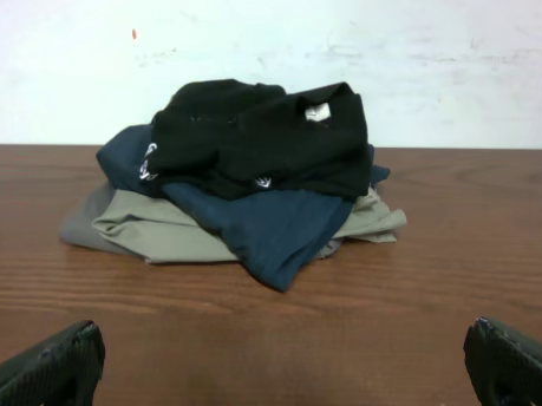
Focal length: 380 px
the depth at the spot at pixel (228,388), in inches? About 10.3 in.
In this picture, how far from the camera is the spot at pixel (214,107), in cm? About 43.0 cm.
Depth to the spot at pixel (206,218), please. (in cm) About 33.4 cm.
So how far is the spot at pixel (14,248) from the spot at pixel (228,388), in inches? About 10.8 in.
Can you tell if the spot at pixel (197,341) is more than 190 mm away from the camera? Yes.
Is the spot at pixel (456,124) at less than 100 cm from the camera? Yes.
